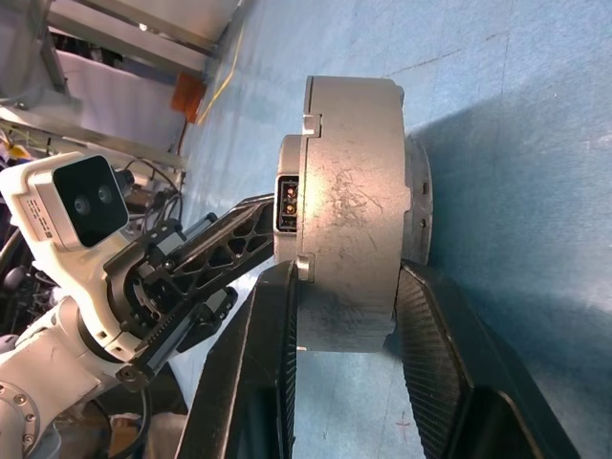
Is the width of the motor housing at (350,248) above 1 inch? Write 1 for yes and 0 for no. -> 1
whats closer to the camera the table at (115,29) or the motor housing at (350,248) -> the motor housing
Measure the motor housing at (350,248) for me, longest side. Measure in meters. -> Around 0.078 meters long.
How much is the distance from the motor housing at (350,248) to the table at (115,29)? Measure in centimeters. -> The distance is about 104.2 centimeters.
